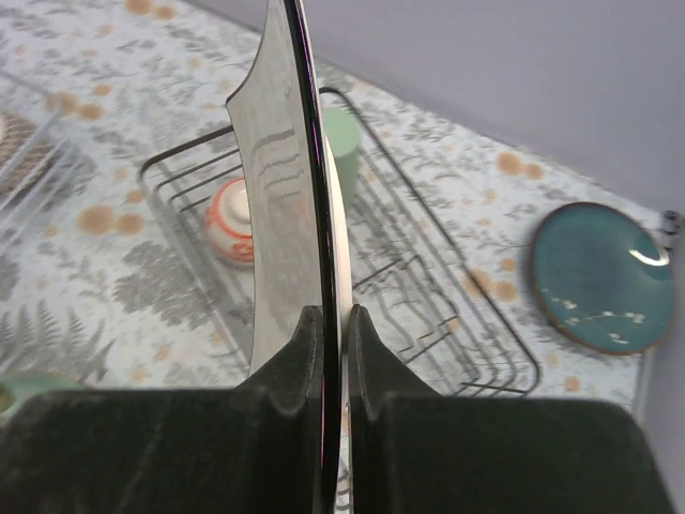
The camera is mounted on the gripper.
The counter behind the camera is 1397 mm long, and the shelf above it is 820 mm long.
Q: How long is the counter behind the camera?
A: 1397 mm
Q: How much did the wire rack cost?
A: Can't tell from the photo.
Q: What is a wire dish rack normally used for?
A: It holds washed dishes while they drain and dry.
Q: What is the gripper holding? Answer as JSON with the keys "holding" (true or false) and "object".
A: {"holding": true, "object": "white plate-like object with a dark rim"}
Q: The pale green cup at <345, 150> or the rack at <428, 281>, farther from camera?
A: rack
Q: Could you tell me how far apart the rack at <428, 281> and the teal plate at <599, 276> really are? Measure in cm. Just the number.
A: 24.7
